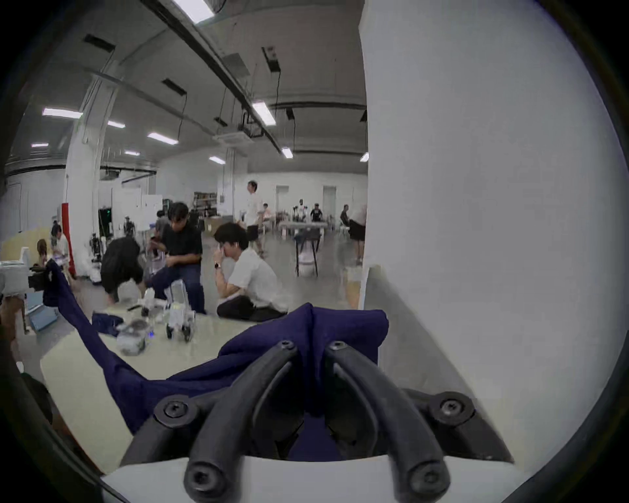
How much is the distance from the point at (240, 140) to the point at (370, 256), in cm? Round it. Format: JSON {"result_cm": 566}
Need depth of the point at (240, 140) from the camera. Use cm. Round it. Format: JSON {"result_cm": 481}
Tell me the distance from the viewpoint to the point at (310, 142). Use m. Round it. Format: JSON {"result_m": 7.87}
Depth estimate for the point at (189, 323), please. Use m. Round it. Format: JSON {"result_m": 0.92}
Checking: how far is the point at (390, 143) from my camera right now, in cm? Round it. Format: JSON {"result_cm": 80}
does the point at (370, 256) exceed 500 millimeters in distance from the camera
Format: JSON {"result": true}
